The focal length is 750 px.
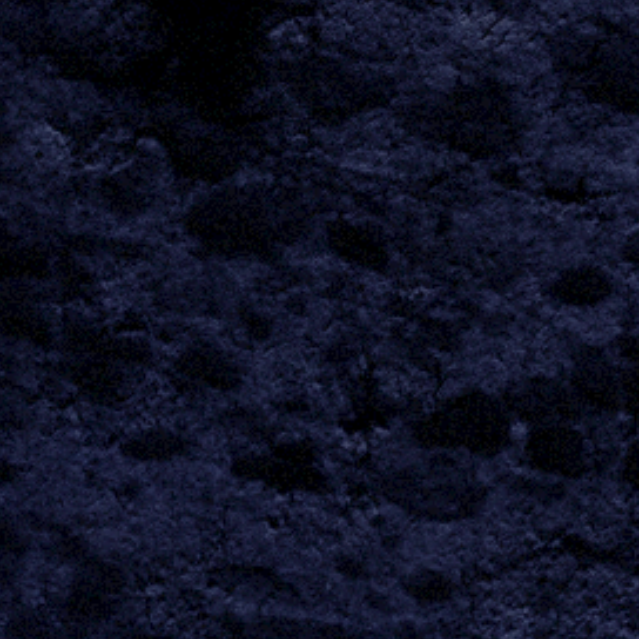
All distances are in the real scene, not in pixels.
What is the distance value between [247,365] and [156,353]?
0.65 ft

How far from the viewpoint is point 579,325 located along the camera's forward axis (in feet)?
5.11

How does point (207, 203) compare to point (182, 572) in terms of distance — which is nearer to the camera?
point (207, 203)

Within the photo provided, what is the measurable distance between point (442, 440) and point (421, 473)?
83 millimetres

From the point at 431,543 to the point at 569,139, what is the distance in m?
0.87

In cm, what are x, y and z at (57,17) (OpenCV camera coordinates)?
(-54, -62, 148)

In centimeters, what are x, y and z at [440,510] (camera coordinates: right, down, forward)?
(25, 40, 162)

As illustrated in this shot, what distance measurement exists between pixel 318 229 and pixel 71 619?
3.37 ft

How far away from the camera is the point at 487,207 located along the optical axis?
60.1 inches

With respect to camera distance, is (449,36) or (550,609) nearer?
(449,36)

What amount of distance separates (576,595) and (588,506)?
20 centimetres

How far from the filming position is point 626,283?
60.8 inches

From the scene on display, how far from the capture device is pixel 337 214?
1.53 meters

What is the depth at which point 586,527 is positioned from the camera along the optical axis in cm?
162

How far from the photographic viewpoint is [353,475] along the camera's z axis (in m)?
1.61

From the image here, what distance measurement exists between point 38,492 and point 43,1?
1.04 m

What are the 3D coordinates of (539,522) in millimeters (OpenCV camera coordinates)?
(451, 421, 1617)

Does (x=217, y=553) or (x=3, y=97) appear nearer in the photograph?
(x=3, y=97)

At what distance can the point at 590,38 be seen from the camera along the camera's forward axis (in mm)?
1478

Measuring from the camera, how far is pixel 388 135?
151 centimetres

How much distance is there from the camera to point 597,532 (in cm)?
162
